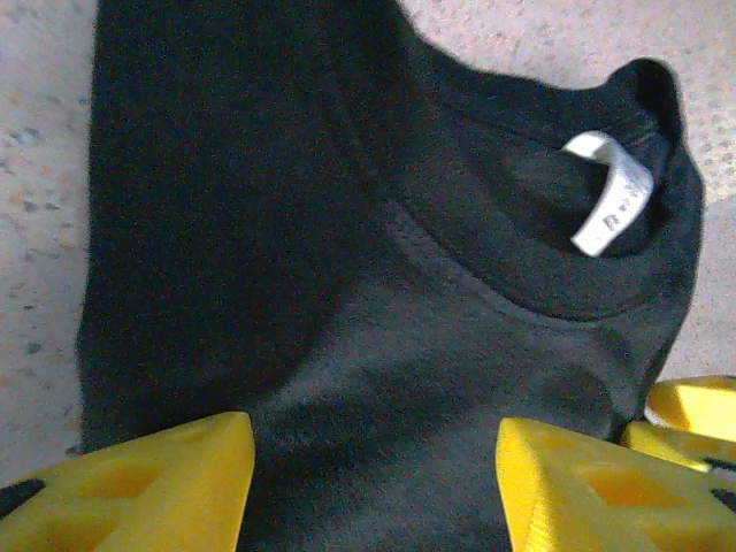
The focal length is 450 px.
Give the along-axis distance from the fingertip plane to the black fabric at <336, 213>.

4 cm

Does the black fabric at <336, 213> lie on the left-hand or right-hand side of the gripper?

Left

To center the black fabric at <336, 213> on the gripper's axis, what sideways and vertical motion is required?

Left 1 cm and up 3 cm

